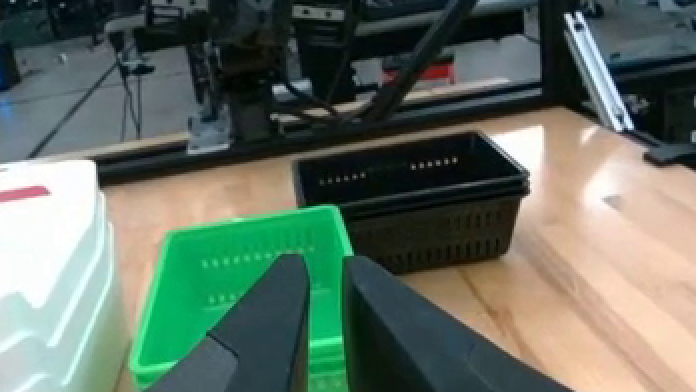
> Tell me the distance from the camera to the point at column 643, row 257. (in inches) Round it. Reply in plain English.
19 inches from the camera.
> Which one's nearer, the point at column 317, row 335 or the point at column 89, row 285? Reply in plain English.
The point at column 89, row 285 is the nearer one.
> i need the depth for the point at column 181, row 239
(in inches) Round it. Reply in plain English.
Its depth is about 16 inches.
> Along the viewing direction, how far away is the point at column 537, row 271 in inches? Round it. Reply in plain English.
Roughly 19 inches from the viewpoint.
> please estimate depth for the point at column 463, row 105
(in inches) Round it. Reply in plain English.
Its depth is about 32 inches.
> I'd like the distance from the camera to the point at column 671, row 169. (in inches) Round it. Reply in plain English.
Maybe 24 inches.
